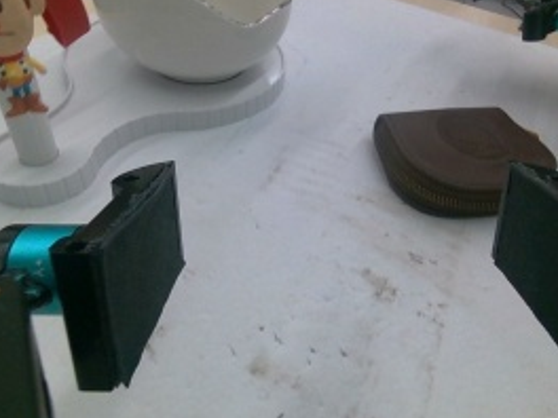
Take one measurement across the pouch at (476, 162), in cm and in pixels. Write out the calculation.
Real size ≈ 11.0 cm
Edges: (381, 162), (554, 162)
Apparent size = 554 − 381 = 173 px
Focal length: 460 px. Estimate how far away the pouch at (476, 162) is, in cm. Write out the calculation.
Distance from the camera = focal length × real size / apparent size = 460 × 11.0 / 173 = 29.2 cm
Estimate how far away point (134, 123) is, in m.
0.289
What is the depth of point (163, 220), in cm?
9.4
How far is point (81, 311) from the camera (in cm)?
6.9
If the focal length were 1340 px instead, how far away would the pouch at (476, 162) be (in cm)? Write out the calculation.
Distance from the camera = focal length × real size / apparent size = 1340 × 11.0 / 173 = 85.2 cm
